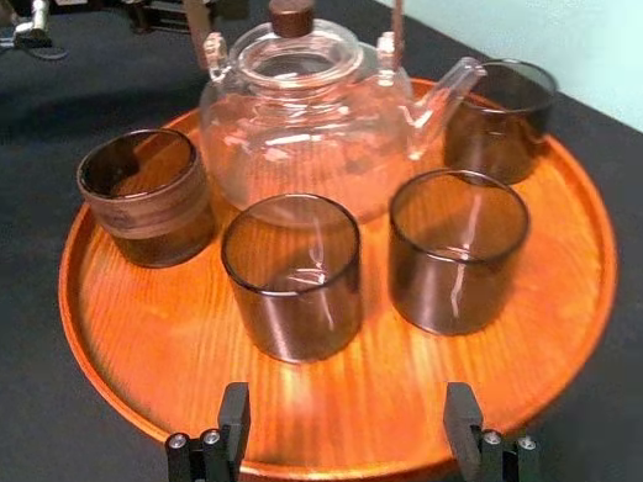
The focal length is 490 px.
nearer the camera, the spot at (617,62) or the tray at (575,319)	The tray at (575,319)
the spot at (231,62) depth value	29.0 cm
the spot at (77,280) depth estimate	29.4 cm
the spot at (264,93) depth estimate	27.4 cm
